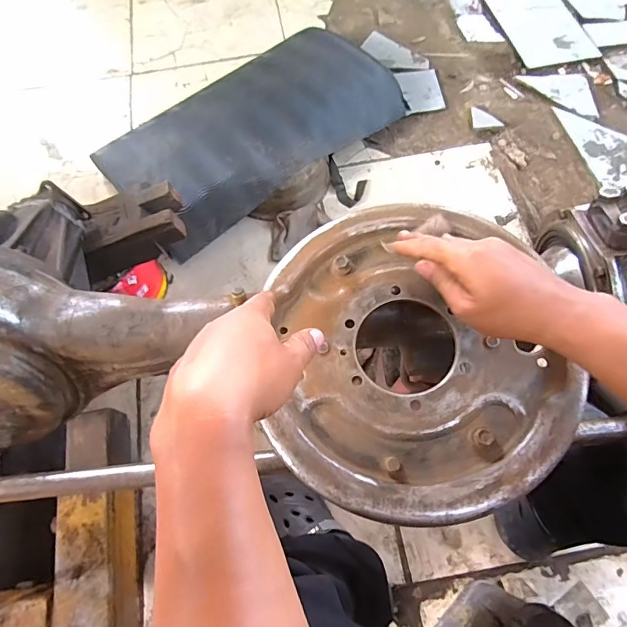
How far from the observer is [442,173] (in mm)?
932

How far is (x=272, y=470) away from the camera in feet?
1.281

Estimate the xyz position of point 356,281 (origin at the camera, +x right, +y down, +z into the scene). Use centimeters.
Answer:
(4.4, -3.3, 44.2)

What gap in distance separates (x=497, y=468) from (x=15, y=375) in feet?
1.461

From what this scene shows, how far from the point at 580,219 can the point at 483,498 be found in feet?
0.993

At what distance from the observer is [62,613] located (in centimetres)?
49.7

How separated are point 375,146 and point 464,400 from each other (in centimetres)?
73.4

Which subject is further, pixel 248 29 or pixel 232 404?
pixel 248 29

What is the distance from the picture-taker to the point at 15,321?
405 mm

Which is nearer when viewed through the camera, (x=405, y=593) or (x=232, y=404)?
(x=232, y=404)

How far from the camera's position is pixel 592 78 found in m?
1.009

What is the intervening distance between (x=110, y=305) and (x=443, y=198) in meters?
0.711

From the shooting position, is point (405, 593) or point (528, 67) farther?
point (528, 67)

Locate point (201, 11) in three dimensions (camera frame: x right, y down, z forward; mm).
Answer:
(-286, -771, 1099)

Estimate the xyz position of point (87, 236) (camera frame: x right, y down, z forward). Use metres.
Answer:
(-0.343, -0.116, 0.650)

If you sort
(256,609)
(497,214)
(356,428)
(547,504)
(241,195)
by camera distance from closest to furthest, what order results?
(256,609) → (356,428) → (547,504) → (241,195) → (497,214)

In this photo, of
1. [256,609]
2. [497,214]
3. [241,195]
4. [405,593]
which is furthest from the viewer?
[497,214]

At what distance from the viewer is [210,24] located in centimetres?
108.2

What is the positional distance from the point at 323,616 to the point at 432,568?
42.0cm

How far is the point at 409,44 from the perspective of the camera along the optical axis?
1.063 metres

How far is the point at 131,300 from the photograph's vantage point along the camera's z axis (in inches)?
18.56

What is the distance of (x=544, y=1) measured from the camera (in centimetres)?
111.2

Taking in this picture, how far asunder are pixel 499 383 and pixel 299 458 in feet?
0.625
